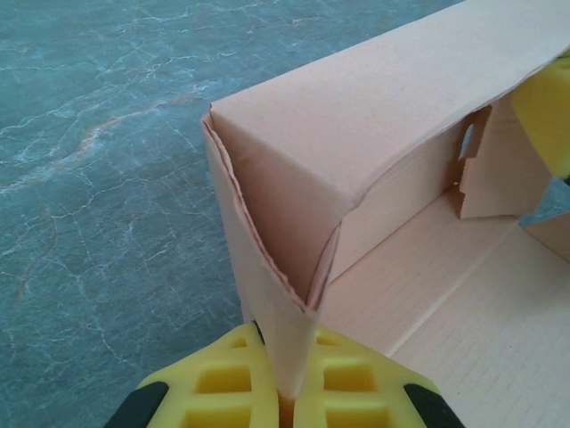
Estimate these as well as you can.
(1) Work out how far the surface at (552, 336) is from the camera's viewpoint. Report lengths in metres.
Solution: 0.143
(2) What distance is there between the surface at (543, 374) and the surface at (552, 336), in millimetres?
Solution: 18
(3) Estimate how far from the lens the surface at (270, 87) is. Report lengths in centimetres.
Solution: 7.5
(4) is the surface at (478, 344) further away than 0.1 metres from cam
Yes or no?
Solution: Yes.
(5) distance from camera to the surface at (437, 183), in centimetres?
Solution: 17.1
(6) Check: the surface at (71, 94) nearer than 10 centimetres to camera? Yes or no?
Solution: No.
